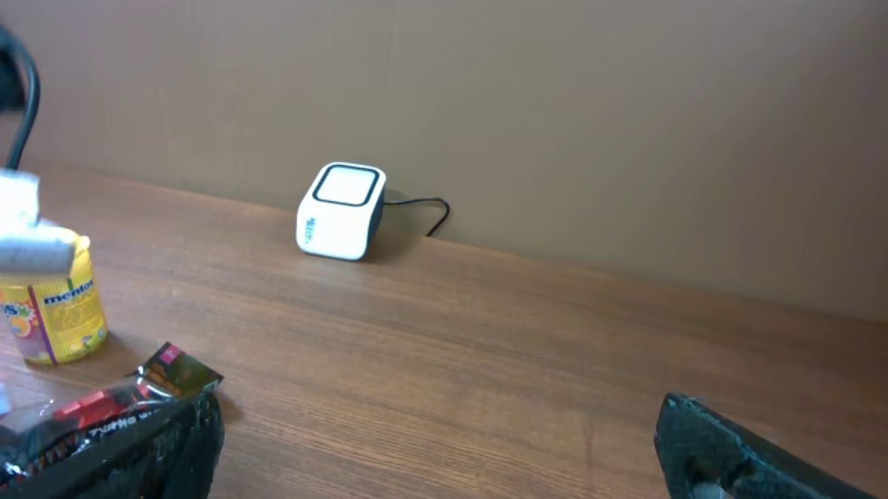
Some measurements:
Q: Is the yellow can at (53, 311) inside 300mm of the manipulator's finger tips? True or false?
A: false
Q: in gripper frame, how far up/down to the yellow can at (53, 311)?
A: 105mm down
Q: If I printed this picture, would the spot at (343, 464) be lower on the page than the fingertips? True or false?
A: true
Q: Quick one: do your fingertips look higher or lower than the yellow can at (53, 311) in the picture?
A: lower
